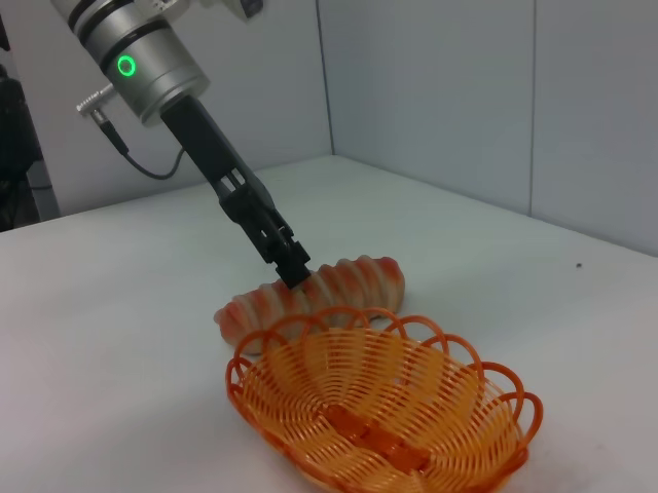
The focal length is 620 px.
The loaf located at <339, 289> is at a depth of 18 inches.
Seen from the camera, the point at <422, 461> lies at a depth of 13 inches.
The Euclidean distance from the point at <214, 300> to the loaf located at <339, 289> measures 5 inches.
